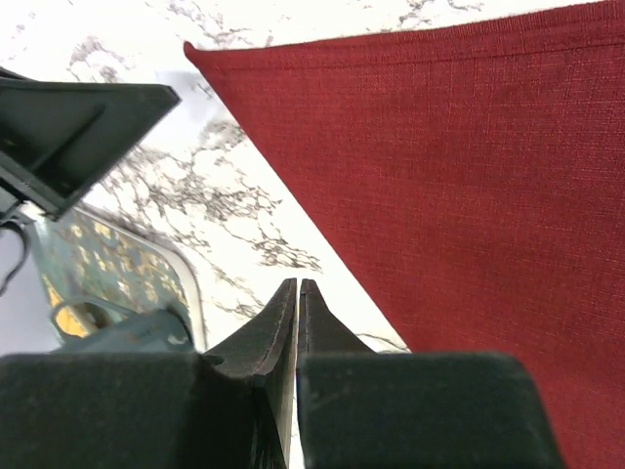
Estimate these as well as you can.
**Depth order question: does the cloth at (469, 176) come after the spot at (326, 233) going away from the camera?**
nope

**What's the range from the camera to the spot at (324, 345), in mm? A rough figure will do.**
83 millimetres

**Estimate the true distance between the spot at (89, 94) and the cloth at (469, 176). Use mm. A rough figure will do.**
193 millimetres

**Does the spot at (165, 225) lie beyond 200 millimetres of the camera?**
yep

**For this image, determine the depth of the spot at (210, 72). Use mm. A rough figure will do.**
243 millimetres

